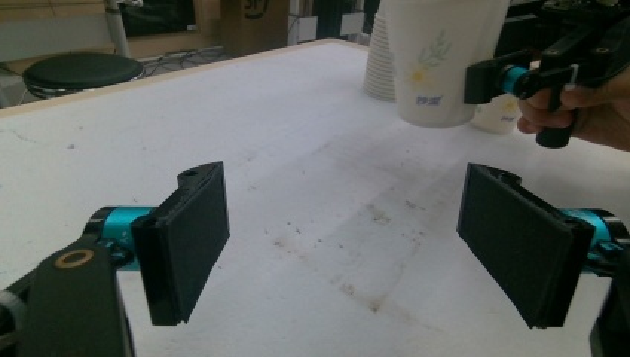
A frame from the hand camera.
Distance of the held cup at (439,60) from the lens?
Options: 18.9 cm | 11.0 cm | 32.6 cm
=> 18.9 cm
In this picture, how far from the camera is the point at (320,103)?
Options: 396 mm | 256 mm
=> 396 mm
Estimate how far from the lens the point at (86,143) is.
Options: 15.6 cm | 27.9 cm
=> 27.9 cm
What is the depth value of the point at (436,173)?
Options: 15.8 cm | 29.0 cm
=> 29.0 cm
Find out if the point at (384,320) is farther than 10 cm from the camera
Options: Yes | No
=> Yes
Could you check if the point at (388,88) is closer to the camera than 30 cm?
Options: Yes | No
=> No
